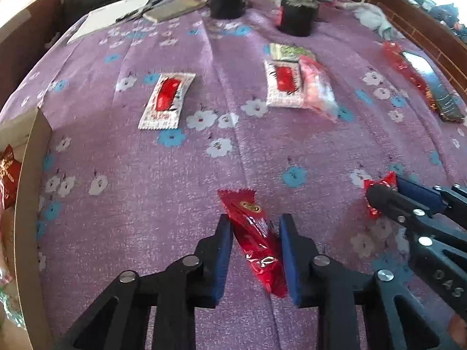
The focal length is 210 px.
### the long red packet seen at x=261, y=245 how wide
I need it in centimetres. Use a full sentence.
To grasp the long red packet seen at x=261, y=245, the gripper must open about 2.0 centimetres.

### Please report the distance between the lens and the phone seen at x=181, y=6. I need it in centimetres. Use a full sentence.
Seen from the camera, the phone seen at x=181, y=6 lies at a depth of 32.1 centimetres.

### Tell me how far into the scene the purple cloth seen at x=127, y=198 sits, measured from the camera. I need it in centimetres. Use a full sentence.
In this image, the depth of the purple cloth seen at x=127, y=198 is roughly 13.6 centimetres.

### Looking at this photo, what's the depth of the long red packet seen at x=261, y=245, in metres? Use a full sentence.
Seen from the camera, the long red packet seen at x=261, y=245 lies at a depth of 0.109 metres.

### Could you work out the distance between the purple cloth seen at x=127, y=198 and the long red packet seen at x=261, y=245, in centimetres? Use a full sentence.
Between the purple cloth seen at x=127, y=198 and the long red packet seen at x=261, y=245, the distance is 10.2 centimetres.

